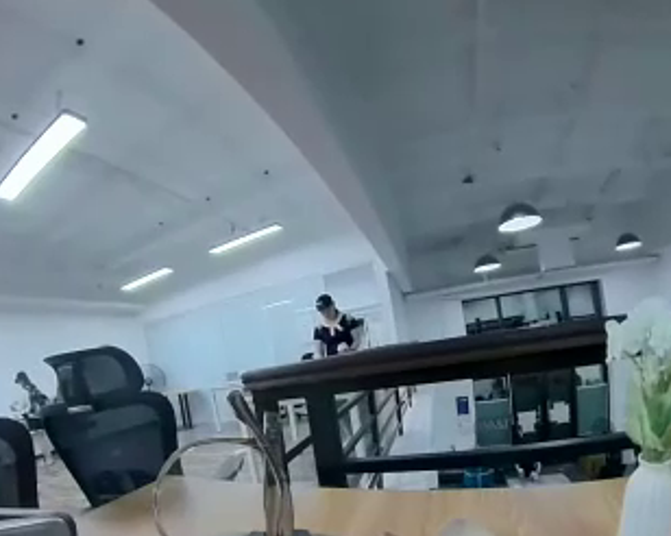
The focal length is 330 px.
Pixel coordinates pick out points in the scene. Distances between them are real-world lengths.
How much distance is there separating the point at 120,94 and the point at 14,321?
4.523 m

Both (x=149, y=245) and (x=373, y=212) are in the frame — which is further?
(x=149, y=245)

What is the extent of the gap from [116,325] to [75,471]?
620.2 centimetres

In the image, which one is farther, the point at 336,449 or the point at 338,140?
the point at 338,140

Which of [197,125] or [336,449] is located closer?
[336,449]

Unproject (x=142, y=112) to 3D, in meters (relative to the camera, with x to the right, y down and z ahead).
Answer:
(-1.908, -1.751, 3.133)

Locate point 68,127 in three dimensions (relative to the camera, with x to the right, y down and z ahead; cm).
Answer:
(-180.1, -114.2, 193.2)

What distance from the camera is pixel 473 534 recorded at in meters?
0.277

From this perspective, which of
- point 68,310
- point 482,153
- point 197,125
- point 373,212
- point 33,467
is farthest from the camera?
point 68,310

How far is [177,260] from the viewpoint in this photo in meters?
6.015

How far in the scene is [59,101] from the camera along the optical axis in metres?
2.515

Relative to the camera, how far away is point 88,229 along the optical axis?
4.551m

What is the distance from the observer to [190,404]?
510.0 cm

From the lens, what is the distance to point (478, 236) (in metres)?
6.266

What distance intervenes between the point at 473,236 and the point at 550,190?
5.122 feet

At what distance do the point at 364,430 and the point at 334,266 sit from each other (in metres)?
4.163

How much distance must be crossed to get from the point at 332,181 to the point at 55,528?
242.6 centimetres

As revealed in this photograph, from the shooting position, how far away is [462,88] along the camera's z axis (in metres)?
3.408

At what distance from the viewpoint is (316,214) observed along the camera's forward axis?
570.6 centimetres

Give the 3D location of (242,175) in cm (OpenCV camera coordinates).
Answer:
(-129.6, -138.2, 477.9)

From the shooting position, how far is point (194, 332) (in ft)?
18.151

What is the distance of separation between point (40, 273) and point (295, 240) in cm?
485.4

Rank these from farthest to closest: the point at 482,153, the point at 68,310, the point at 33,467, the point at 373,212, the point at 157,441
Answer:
the point at 68,310 > the point at 482,153 > the point at 373,212 > the point at 157,441 > the point at 33,467
